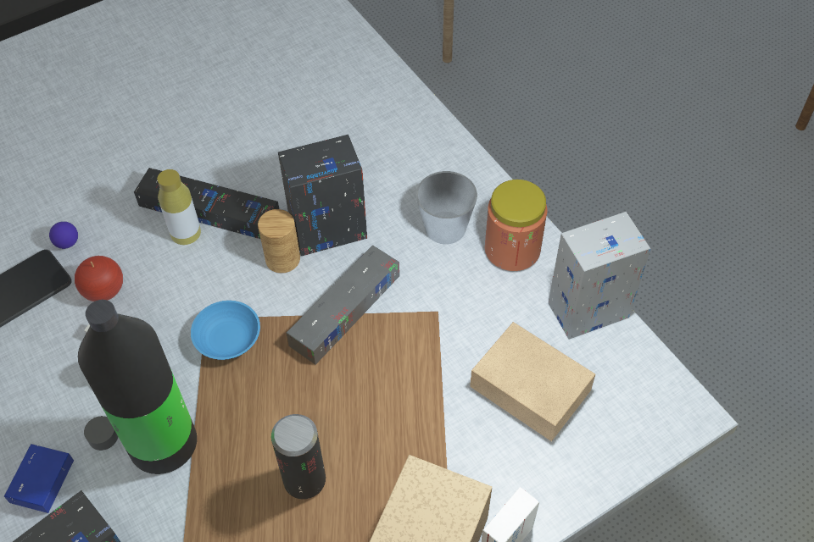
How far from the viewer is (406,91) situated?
5.451 feet

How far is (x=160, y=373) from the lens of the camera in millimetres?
1135

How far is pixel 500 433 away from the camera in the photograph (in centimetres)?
131.4

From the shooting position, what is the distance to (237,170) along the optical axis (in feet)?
5.151

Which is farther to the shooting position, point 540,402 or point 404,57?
point 404,57

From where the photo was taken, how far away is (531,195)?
4.546 feet

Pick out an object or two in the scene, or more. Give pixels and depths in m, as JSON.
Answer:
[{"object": "ball", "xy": [64, 235], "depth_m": 1.459}, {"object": "box", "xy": [343, 304], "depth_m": 1.382}]

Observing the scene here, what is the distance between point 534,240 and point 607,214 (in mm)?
1281

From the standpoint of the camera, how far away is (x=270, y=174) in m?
1.565

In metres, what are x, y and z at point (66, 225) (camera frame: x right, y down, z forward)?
(-0.487, -0.065, 1.466)

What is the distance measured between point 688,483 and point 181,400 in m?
1.357

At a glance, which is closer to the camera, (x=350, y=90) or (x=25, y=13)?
(x=350, y=90)

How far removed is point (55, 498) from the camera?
4.163 feet

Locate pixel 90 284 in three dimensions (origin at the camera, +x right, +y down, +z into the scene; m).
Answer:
(-0.430, 0.019, 1.391)

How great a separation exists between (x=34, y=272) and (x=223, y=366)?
0.322 metres

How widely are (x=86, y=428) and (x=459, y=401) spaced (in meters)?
0.480

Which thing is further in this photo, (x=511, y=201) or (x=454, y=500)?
(x=511, y=201)

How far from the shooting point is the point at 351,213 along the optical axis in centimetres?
143.4
